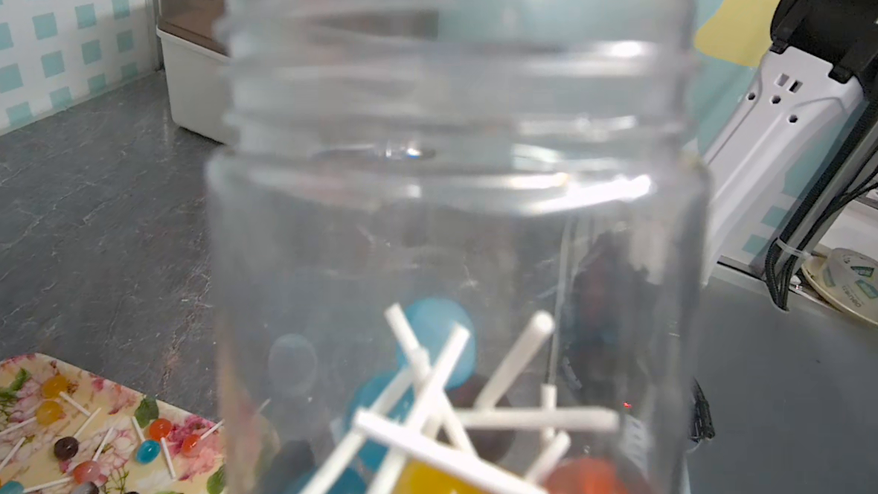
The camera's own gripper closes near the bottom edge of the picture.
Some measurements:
* **TCP correction for the jar at pixel (458, 235) (cm):** 0 right and 6 up
* **the jar at pixel (458, 235) z-depth (cm):** 6
